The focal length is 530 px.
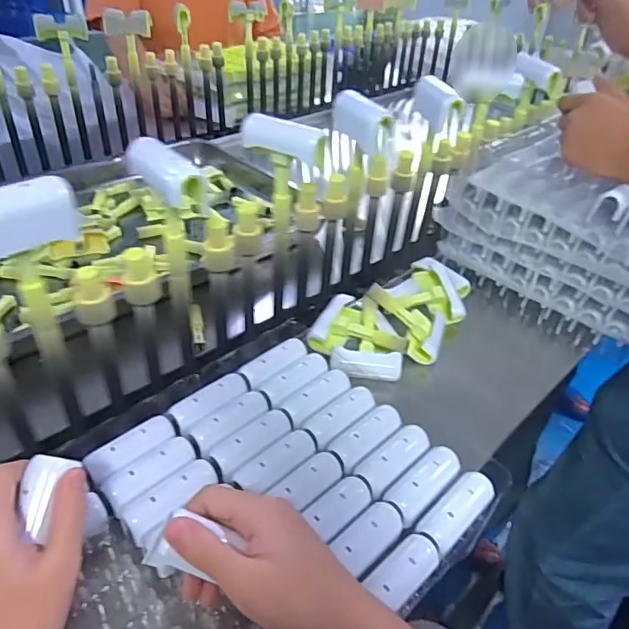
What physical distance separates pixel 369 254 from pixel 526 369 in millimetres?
280

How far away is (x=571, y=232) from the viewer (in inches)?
23.72

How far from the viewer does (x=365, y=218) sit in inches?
24.49

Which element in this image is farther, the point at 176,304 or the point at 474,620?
the point at 474,620

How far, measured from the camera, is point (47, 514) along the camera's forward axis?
33.3 centimetres

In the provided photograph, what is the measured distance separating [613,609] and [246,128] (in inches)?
37.26

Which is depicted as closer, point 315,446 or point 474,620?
point 315,446

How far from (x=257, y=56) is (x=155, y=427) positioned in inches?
36.76

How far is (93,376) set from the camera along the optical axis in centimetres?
44.2

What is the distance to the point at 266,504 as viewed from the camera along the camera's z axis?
343mm

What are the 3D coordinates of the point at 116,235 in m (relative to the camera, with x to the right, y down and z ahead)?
(-0.299, -0.119, 0.796)

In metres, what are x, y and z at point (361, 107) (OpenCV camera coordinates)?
(0.045, -0.200, 0.507)

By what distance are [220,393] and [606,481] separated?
548mm

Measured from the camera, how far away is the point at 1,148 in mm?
876

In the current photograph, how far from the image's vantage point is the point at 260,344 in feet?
1.87

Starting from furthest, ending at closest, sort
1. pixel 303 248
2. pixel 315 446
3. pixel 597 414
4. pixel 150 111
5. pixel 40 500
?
1. pixel 150 111
2. pixel 597 414
3. pixel 303 248
4. pixel 315 446
5. pixel 40 500

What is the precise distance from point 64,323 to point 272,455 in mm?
195

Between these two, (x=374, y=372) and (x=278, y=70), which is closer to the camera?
(x=374, y=372)

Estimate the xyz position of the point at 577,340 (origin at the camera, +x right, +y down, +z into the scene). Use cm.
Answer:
(32.7, 3.2, 65.4)

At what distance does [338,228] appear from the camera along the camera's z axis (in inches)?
23.39

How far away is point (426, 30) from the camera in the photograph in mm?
1436

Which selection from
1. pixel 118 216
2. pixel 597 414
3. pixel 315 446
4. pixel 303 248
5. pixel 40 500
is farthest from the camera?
pixel 118 216

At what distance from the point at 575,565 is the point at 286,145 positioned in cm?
76.8
